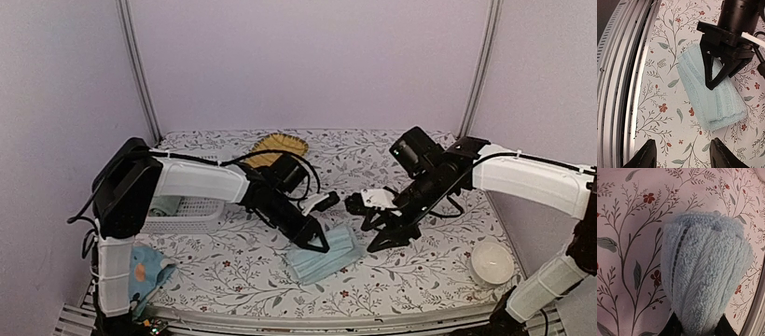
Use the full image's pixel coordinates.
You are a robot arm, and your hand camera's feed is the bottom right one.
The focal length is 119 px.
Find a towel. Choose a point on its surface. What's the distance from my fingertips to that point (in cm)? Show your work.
Where the fingertips would meet: at (697, 310), depth ≈ 9.4 cm
Towel: at (705, 269), depth ≈ 5.9 cm
Ahead = object depth - fingertip depth = 5.9 - 9.4 = -3.5 cm
Right of the fingertips ≈ 0.4 cm
Down from the fingertips ≈ -4.2 cm
Total distance = √(ahead² + right² + down²) = √((-3.5)² + 0.4² + (-4.2)²) = 5.5 cm
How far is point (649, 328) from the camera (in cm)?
10.6
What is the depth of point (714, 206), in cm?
16.8
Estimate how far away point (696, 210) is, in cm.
15.0
